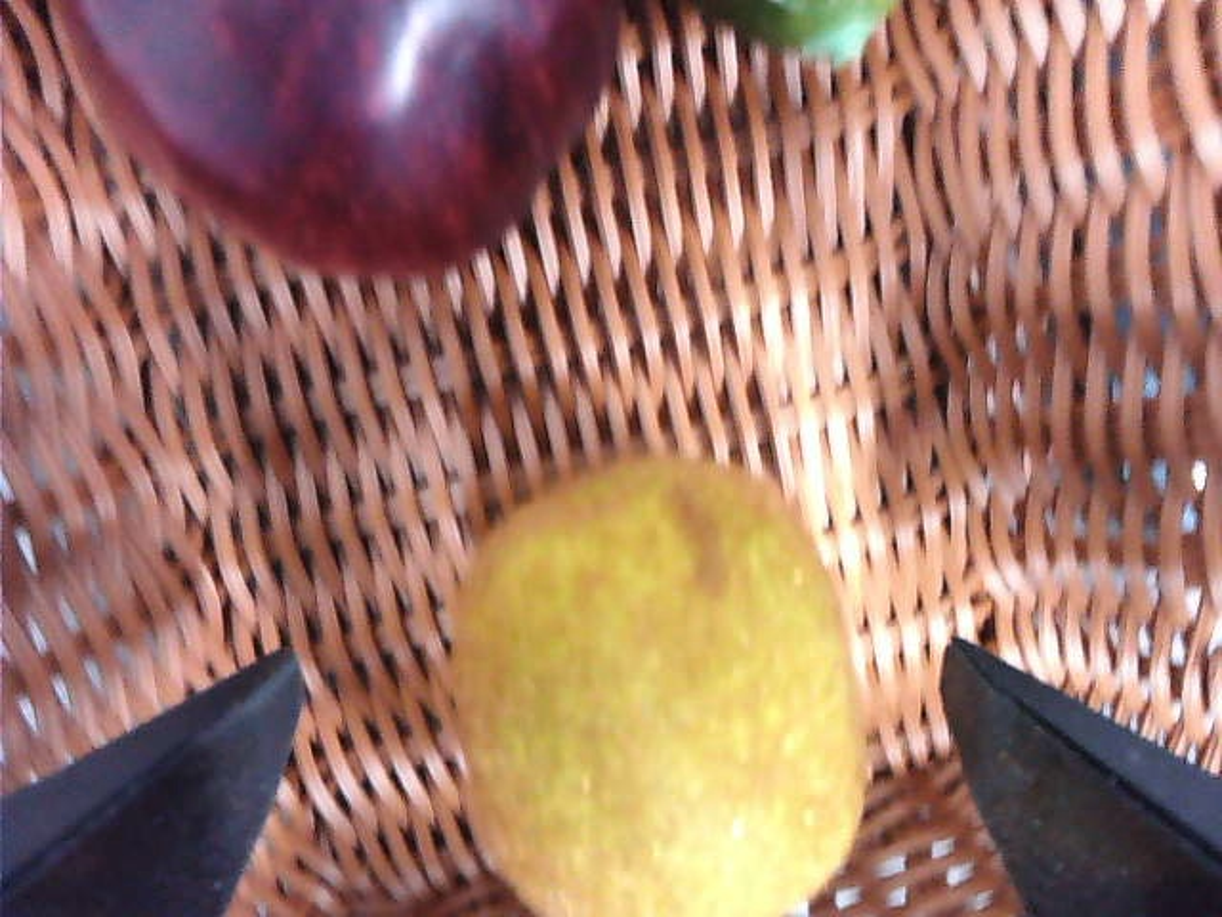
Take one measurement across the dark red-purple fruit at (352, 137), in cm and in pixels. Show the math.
True size ≈ 4.8 cm
Edge pixels: (121, 137), (573, 137)
Apparent size = 573 - 121 = 452 px
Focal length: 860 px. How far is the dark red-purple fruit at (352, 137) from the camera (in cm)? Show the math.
Depth = focal length · true size / apparent size = 860 · 4.8 / 452 = 9.1 cm
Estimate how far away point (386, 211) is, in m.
0.092
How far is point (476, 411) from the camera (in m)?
0.147
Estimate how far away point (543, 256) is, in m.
0.144
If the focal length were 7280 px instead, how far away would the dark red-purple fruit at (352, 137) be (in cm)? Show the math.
Depth = focal length · true size / apparent size = 7280 · 4.8 / 452 = 77.3 cm
